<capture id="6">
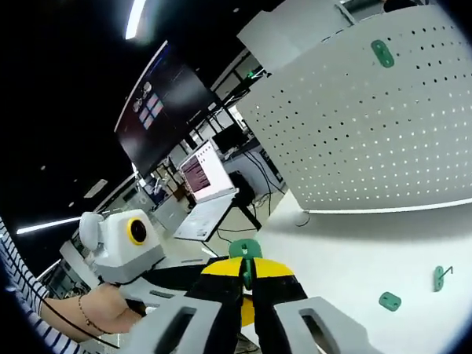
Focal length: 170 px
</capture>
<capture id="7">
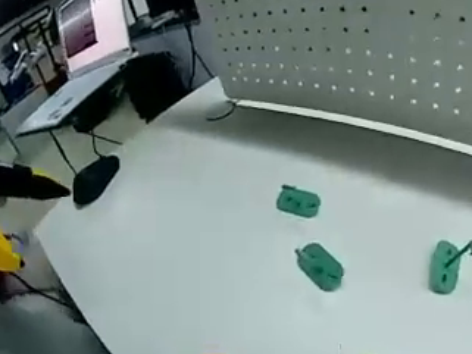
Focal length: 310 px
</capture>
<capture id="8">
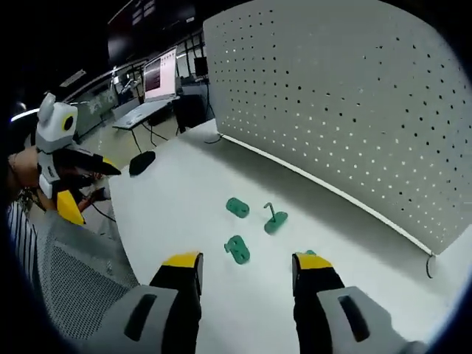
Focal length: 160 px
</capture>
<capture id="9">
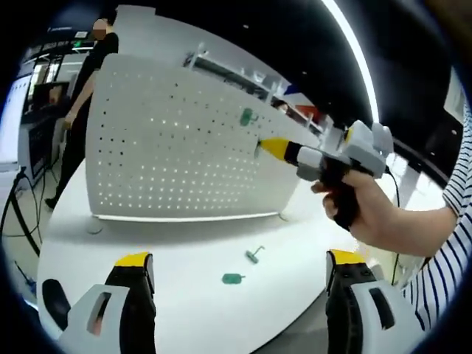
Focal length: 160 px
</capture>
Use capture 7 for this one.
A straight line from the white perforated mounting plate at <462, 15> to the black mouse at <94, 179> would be 50.6 cm long.
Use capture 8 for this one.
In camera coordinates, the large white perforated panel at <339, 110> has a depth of 19.3 cm.
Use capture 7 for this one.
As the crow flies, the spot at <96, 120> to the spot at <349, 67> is 384.4 cm.
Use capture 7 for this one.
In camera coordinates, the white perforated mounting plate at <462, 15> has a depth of 20.1 cm.
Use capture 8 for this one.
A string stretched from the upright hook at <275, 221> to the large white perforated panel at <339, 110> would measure 20.5 cm.
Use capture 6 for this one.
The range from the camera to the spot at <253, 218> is 88.9 cm.
